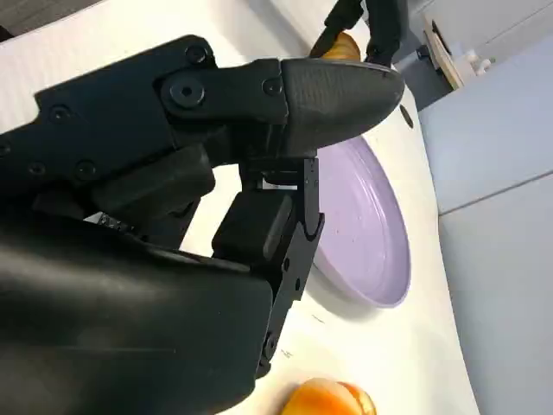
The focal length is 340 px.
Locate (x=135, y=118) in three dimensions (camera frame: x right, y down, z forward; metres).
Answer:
(-0.027, -0.017, 0.065)

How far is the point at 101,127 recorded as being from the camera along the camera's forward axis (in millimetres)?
63

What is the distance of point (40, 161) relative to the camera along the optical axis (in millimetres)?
61

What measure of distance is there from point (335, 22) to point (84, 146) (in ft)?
1.249

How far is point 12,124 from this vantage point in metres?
0.139

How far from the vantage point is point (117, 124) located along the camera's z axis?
0.064 m

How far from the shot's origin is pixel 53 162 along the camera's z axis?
0.061 metres

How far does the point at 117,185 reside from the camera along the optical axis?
6.7 cm

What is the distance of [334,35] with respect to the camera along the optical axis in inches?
15.01

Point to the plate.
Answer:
(363, 216)

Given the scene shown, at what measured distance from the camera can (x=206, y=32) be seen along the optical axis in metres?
0.274

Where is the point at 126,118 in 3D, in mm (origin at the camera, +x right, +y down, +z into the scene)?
(-29, -17, 65)

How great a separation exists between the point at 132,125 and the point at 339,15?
1.222 ft
